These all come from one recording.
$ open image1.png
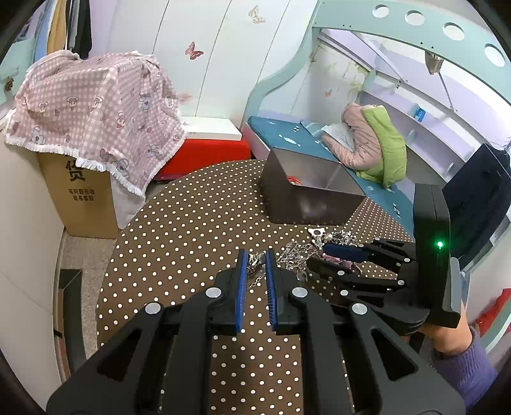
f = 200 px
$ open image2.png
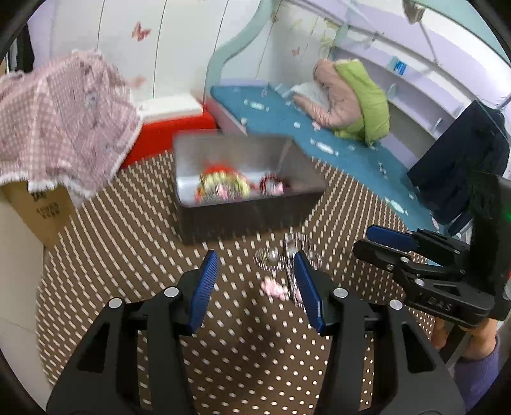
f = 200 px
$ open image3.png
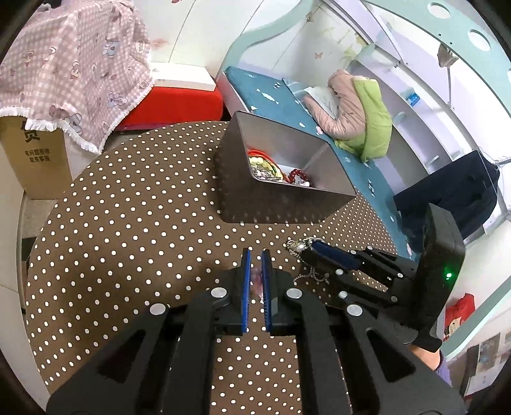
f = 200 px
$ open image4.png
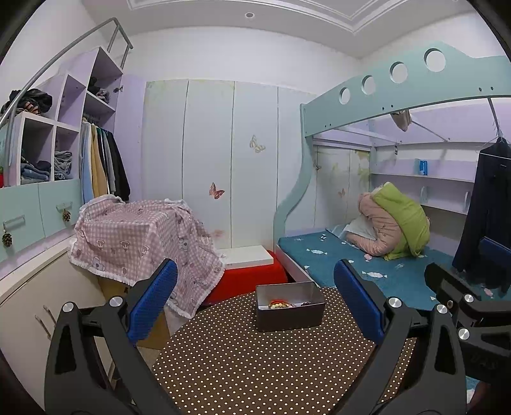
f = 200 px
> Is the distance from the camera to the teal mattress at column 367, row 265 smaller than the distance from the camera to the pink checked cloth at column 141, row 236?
no
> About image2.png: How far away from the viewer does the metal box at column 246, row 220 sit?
7.1 inches
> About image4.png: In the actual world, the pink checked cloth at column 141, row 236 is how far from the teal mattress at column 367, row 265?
53.1 inches
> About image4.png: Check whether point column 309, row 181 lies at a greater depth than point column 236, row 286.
yes
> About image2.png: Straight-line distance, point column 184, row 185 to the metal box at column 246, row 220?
3.8 inches
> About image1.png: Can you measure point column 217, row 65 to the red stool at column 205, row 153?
25.5 inches
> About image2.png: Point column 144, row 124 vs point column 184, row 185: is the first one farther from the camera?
yes
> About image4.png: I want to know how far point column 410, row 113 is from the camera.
29.4 inches
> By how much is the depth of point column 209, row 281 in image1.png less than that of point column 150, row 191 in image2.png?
1.3 inches
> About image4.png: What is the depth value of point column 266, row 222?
67.3 inches
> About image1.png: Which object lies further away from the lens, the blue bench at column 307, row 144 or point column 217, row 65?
the blue bench at column 307, row 144
